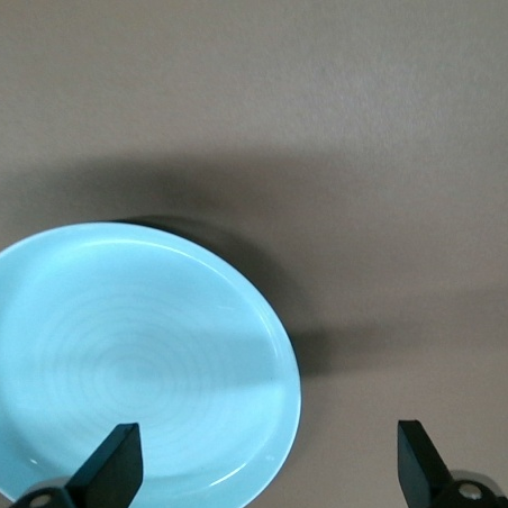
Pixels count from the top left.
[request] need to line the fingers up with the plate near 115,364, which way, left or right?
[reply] left
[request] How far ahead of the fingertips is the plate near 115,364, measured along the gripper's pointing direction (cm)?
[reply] 8.2
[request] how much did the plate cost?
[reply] can't tell from the photo
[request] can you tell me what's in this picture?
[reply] a light blue round plate sits on a plain greyish-brown surface, with two black gripper fingers showing at the bottom edge.
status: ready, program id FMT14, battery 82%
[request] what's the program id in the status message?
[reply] the program id is FMT14.
